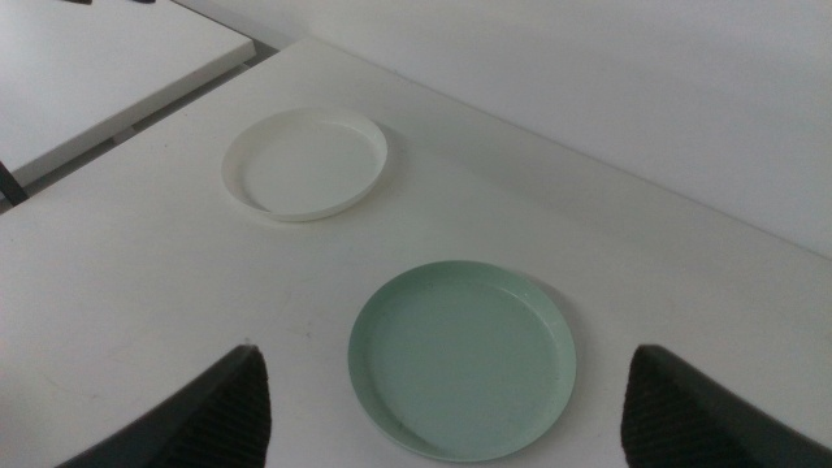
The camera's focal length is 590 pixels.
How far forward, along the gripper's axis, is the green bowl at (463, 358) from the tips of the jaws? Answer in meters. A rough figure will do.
Approximately 0.33 meters
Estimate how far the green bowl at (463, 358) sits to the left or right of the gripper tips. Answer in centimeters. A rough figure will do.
Right by 3 centimeters
